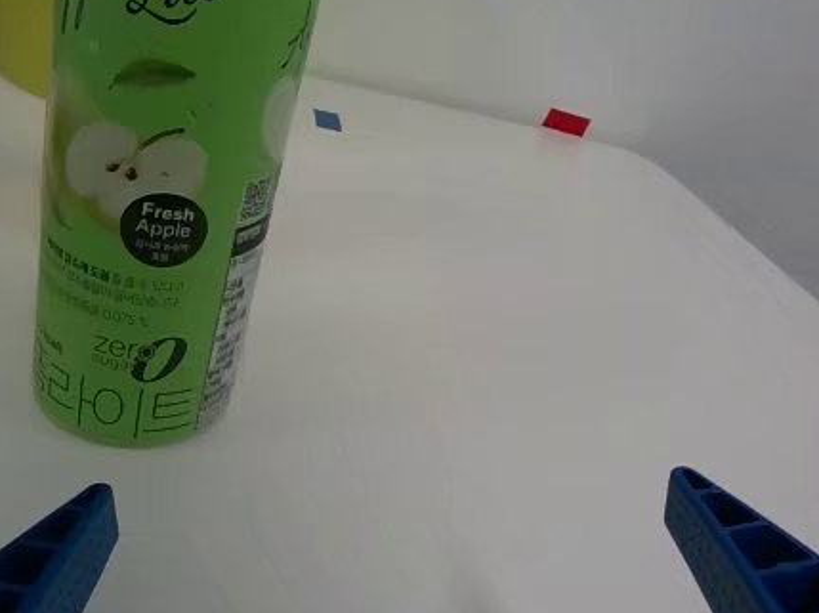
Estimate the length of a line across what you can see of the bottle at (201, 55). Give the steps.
Actual span ≈ 5.9 cm
Edges: (56, 44), (303, 63)
Apparent span = √((303 - 56)² + (63 - 44)²) = 248 px
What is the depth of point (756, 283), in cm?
51.2
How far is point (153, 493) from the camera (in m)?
0.221
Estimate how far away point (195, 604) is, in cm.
19.4
